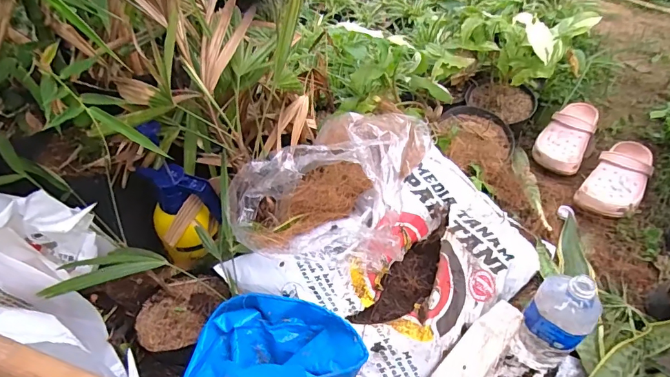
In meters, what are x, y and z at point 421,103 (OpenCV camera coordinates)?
(0.204, -0.200, 1.000)

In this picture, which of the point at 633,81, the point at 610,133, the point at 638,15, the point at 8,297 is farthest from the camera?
the point at 638,15

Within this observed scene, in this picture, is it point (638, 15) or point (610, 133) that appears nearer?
point (610, 133)

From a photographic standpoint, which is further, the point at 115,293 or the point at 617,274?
the point at 115,293

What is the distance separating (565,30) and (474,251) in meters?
0.570

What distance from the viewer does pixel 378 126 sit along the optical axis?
0.755 meters

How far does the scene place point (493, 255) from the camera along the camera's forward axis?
75.6 cm

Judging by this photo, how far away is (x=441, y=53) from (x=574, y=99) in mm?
492

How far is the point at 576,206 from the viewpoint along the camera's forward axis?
91.0 cm

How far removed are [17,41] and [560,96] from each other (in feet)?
4.088

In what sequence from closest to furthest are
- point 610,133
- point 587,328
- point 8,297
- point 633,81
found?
point 587,328, point 8,297, point 610,133, point 633,81

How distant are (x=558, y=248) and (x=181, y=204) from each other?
74.2 cm

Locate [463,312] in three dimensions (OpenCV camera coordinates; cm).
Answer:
(20.9, 20.3, 69.4)

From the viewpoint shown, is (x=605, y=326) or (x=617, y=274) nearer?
(x=605, y=326)

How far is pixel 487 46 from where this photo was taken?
3.298ft

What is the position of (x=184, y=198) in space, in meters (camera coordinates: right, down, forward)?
(-0.281, 0.019, 0.794)

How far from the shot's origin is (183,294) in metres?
0.746

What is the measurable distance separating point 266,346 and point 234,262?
14.0 cm

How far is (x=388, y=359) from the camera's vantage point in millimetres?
617

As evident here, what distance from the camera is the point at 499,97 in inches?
45.14

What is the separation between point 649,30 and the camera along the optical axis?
145.9 centimetres

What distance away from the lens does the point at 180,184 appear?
76.6cm

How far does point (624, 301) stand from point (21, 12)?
1132mm
